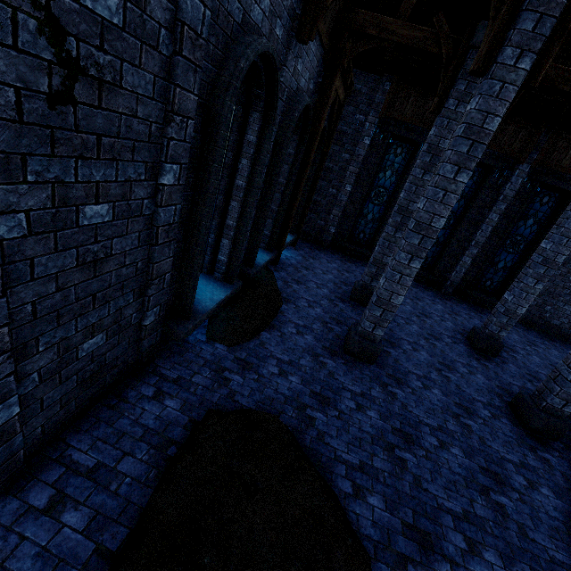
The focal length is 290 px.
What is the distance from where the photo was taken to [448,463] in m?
4.60

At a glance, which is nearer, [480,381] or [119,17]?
[119,17]

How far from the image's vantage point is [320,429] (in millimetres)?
4418

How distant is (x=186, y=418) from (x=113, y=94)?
3.72m

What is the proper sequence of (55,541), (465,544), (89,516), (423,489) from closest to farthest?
1. (55,541)
2. (89,516)
3. (465,544)
4. (423,489)

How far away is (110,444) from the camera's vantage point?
3322 millimetres

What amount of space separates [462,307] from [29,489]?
13902mm

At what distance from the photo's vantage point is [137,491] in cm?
301

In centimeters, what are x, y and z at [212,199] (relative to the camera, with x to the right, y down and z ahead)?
(-100, -118, 392)

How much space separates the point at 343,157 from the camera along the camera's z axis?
12.3 m

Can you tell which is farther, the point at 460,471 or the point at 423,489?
the point at 460,471

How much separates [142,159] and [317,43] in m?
5.81

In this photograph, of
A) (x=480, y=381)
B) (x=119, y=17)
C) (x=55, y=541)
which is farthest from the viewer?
(x=480, y=381)

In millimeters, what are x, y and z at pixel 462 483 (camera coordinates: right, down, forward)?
(2702, 3015, 4355)

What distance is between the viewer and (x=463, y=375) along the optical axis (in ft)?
23.7

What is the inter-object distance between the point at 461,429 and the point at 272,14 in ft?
24.9

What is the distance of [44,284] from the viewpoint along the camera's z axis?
7.65 ft

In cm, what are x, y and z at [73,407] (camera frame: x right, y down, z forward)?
(-243, 140, 327)

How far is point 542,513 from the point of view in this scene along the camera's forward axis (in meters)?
4.32

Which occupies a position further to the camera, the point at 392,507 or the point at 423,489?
the point at 423,489

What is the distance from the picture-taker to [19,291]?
7.09ft

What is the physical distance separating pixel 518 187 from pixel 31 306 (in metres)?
14.7

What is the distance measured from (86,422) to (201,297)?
2.58 metres
